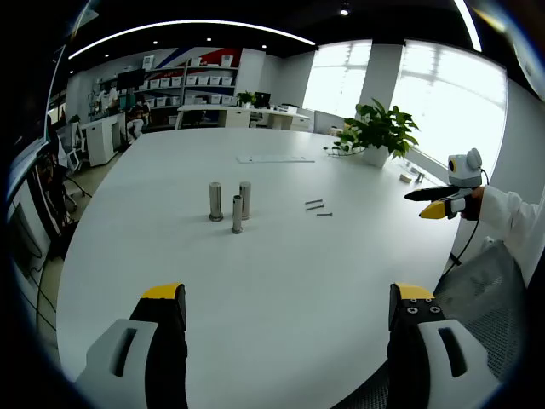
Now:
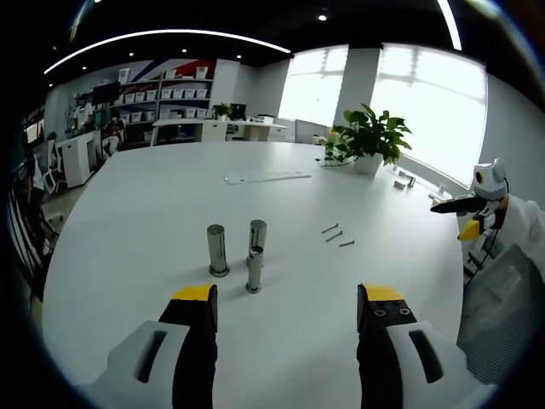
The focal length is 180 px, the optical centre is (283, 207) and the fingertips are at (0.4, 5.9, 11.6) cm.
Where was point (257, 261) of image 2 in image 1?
[237, 207]
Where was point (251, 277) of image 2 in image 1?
[234, 221]
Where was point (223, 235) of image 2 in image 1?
[220, 191]
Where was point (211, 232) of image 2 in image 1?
[211, 186]
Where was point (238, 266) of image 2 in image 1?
[230, 216]
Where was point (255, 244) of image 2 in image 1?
[242, 198]
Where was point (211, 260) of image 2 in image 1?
[211, 210]
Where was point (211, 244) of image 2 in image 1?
[211, 197]
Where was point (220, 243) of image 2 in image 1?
[218, 197]
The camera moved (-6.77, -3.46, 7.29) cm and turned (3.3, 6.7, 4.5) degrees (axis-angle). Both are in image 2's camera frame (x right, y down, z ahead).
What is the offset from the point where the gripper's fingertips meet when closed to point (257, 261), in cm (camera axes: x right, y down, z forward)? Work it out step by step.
In image 1: (237, 207)
Lens distortion: small
Without the rotation = (237, 207) rotated by (-3.3, -6.7, -4.5) degrees = (214, 222)
Shift in x = 214 - 257 = -43 px
Pixels from centre = 214 - 283 = -69 px
Depth = (focal length × move right - pixels from centre × move ahead) / shift = (180 × (-6.77) - (-69) × 7.29) / (-43) = (-1218.6 - (-503.01)) / (-43) = -715.59 / (-43) = 16.6 cm
Right of the camera ≈ -2.6 cm
Down from the camera ≈ 5.2 cm
Offset = (right, down, depth) - fingertips = (-2.6, 5.2, 16.6) - (0.4, 5.9, 11.6) = (-3.0, -0.7, 5.0) cm
If I closed now, would that point be between the fingertips? no
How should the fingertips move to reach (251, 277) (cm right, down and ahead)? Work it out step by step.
In image 1: (234, 221)
Lens distortion: too large to triangulate
Estimated depth ≈ 18.1 cm
Right of the camera ≈ -3.4 cm
Down from the camera ≈ 7.5 cm
Offset = (right, down, depth) - fingertips = (-3.4, 7.5, 18.1) - (0.4, 5.9, 11.6) = (-3.8, 1.6, 6.5) cm
If I closed now, would that point be between the fingertips? no
